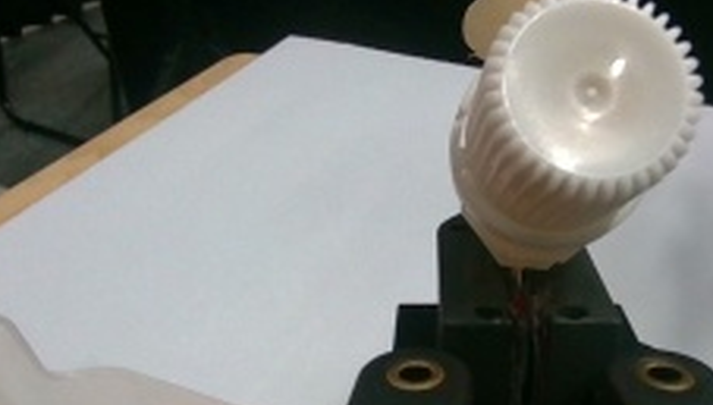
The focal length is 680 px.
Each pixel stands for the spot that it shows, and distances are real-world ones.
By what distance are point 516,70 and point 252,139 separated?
18.74 inches

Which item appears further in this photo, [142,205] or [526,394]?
[142,205]

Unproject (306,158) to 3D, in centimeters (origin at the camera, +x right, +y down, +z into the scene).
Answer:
(-3.5, -3.1, 51.0)

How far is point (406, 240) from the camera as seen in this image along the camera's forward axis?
0.422 metres

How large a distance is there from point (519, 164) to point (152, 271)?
36.2 centimetres

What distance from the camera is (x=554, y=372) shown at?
7.5 cm

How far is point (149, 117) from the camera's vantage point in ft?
2.001

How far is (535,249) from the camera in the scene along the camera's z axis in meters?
0.083

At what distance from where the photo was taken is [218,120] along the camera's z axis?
56.4cm

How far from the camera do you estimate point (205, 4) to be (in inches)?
61.79

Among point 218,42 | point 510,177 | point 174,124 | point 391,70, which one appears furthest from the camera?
point 218,42

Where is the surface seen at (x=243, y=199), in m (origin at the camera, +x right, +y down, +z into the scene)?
(-0.073, -0.001, 0.466)

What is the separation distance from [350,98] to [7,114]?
168.0cm

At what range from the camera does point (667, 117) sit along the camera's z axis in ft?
0.223

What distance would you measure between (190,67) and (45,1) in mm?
1193

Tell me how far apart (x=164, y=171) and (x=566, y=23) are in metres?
0.457

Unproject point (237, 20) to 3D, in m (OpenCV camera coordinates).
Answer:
(-0.256, -0.398, 1.568)

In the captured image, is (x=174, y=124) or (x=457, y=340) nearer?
(x=457, y=340)

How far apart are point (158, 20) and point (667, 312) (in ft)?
4.731

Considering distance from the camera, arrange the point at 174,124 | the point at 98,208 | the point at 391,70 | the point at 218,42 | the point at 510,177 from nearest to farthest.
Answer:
1. the point at 510,177
2. the point at 98,208
3. the point at 174,124
4. the point at 391,70
5. the point at 218,42

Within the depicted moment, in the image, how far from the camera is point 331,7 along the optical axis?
4.766 ft

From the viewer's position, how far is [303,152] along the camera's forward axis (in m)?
0.519

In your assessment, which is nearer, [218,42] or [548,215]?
[548,215]
